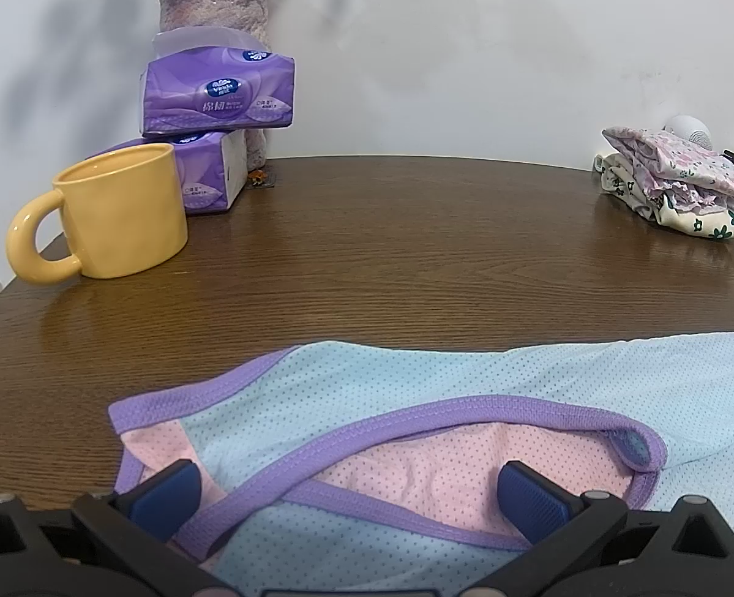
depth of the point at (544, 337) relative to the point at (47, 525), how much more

Approx. 16.6 cm

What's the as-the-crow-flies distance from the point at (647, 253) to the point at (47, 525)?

Approx. 43.9 cm

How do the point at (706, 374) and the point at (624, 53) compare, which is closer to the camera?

The point at (706, 374)

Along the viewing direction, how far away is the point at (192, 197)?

Approx. 37.2 cm

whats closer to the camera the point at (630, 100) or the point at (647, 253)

The point at (647, 253)

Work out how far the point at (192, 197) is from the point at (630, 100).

Approx. 63.8 cm

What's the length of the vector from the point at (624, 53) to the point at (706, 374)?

Approx. 58.2 cm

